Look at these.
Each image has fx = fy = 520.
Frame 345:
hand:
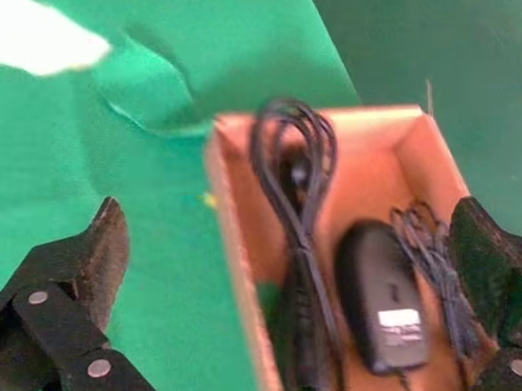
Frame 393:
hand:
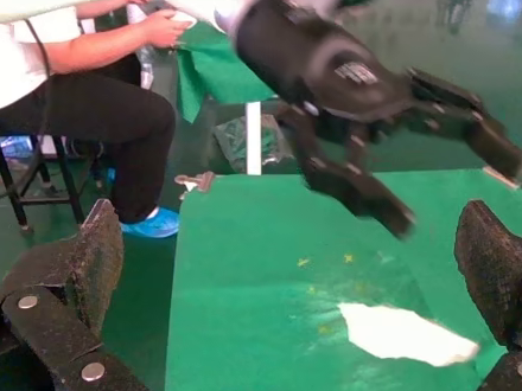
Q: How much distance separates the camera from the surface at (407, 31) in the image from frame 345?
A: 169.5 cm
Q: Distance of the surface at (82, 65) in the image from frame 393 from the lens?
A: 131.8 cm
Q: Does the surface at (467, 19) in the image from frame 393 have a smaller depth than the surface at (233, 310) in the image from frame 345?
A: No
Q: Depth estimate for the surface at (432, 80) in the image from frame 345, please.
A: 161.7 cm
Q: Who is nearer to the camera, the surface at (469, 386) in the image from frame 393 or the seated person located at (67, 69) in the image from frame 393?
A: The surface at (469, 386) in the image from frame 393
